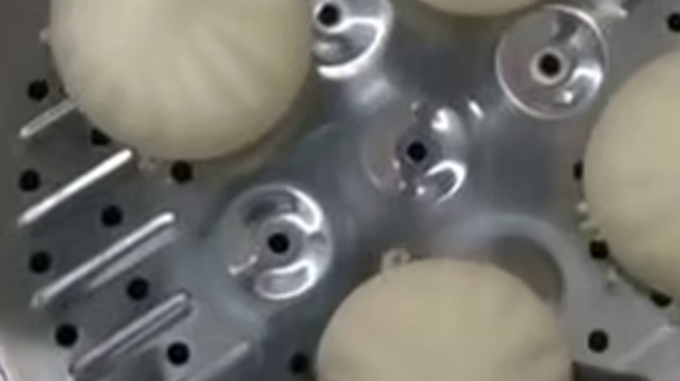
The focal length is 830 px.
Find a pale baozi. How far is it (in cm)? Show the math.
Location: (179, 33)
Opposite edges: (51, 27), (309, 27)
Size in pixels = 309 - 51 = 258 px
Physical size ~ 6.9 cm
Distance = focal length * physical size / size in pixels = 830 * 6.9 / 258 = 22.2 cm
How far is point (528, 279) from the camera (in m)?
0.255
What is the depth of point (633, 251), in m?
0.223
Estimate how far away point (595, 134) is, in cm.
23.4
